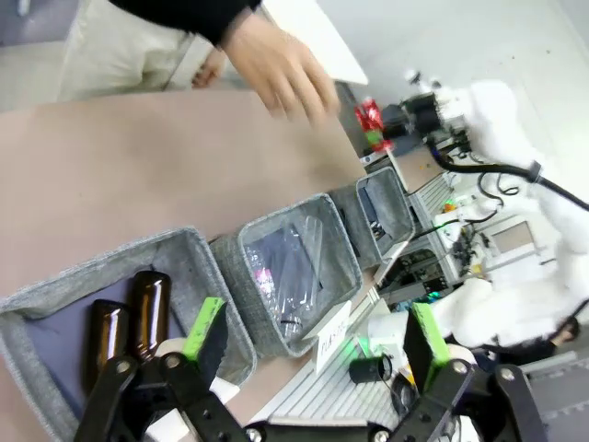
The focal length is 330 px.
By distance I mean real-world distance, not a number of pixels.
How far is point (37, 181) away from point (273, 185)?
485mm

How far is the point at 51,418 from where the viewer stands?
0.800 feet

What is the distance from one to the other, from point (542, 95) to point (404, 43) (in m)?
1.55

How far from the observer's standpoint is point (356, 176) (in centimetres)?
103.3

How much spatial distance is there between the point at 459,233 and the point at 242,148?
1.81 metres

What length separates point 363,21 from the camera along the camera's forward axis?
7.680 ft

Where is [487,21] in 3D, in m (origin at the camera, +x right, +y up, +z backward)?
(1.928, 2.039, -2.487)

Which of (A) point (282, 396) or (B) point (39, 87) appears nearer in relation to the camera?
(A) point (282, 396)

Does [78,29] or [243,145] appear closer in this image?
[78,29]

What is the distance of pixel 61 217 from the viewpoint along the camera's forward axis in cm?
38.9

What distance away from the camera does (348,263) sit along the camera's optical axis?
698 millimetres

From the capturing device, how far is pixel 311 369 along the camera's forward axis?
2.636 feet

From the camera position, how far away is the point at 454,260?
6.455ft

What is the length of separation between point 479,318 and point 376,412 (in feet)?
1.47

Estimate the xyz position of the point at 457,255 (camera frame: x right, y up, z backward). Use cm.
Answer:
(108.2, -19.6, -202.6)

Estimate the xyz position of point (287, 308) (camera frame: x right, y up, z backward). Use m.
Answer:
(-0.013, -0.160, -0.630)

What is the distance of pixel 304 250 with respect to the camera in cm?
71.3

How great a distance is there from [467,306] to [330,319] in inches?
17.92

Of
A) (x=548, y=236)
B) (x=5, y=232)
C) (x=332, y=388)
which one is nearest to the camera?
(x=5, y=232)

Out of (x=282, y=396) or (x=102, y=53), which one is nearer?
(x=102, y=53)

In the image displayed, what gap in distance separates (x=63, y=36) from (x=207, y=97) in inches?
45.99

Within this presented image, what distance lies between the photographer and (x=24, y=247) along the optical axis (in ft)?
1.10

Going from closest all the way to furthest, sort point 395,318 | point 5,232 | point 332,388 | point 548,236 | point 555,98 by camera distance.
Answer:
1. point 5,232
2. point 332,388
3. point 395,318
4. point 555,98
5. point 548,236
